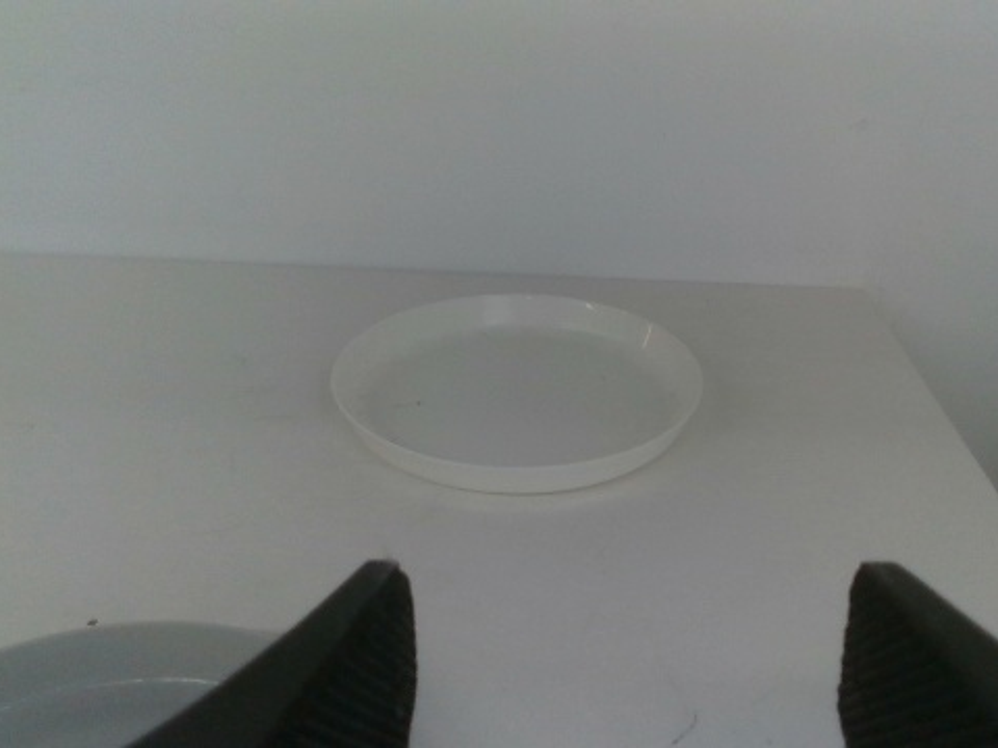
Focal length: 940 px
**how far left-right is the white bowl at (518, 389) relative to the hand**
4.2 cm left.

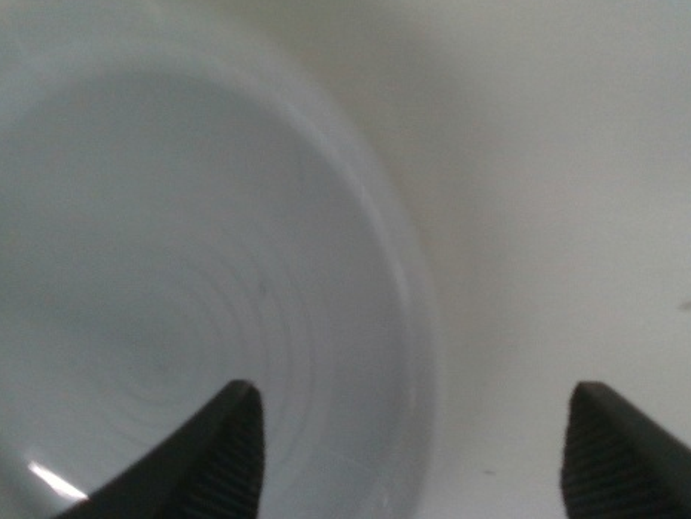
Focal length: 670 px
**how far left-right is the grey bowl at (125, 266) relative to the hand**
7.9 cm left.

